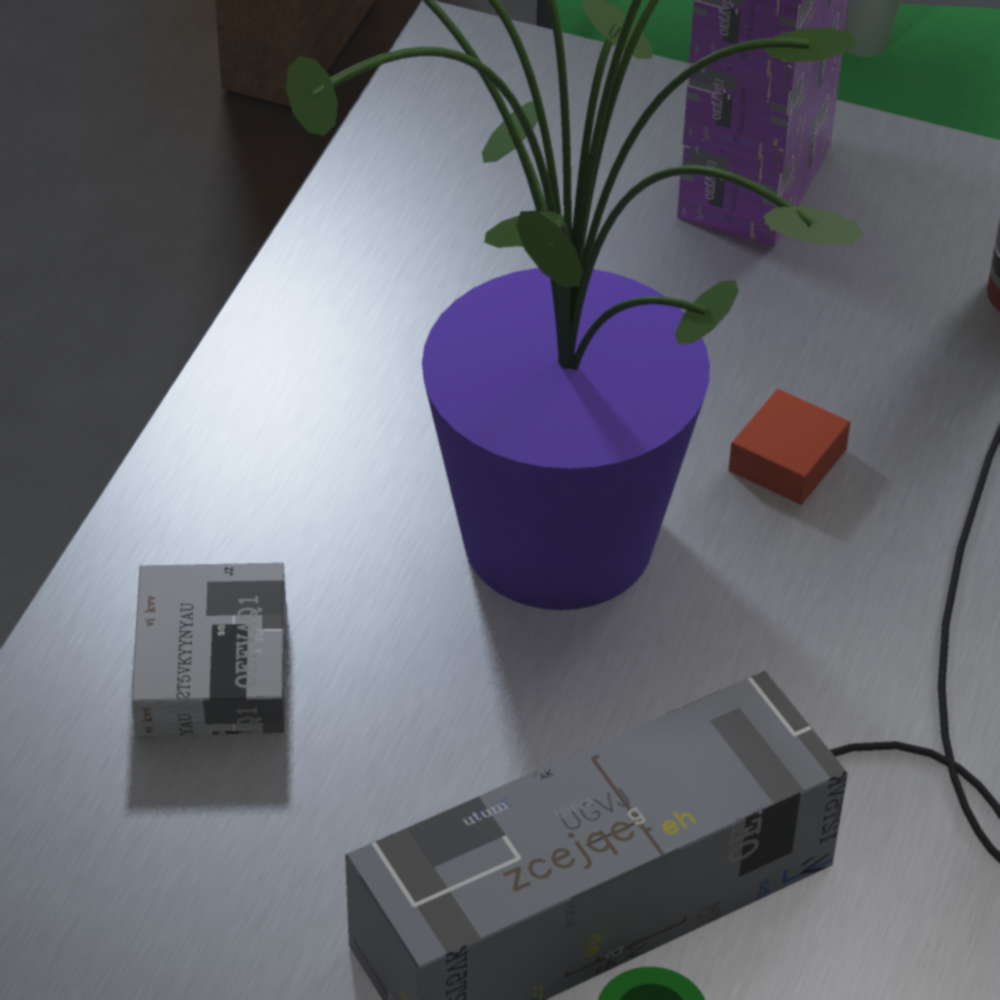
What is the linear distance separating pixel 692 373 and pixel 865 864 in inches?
9.77

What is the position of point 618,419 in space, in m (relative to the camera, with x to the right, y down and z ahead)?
(0.056, -0.038, 1.394)

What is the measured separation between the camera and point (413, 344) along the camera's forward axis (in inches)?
63.31

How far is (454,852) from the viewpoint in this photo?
4.221 ft

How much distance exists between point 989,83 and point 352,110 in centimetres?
122.0

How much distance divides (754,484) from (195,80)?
141.5 centimetres

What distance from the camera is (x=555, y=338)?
1432 mm

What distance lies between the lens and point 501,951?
50.03 inches

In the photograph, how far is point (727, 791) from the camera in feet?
4.303

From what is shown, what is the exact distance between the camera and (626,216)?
1.683 metres

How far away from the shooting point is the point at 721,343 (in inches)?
63.47

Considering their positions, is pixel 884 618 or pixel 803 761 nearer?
pixel 803 761

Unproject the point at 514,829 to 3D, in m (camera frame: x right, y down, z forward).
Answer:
(0.006, 0.146, 1.295)

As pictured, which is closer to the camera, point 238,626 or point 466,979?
point 466,979

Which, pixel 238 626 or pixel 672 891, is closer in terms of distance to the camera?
pixel 672 891

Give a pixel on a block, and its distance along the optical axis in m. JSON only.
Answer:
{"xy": [789, 446], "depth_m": 1.528}

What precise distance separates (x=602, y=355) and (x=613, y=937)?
28.8 centimetres

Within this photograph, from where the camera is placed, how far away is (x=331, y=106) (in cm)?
113.8
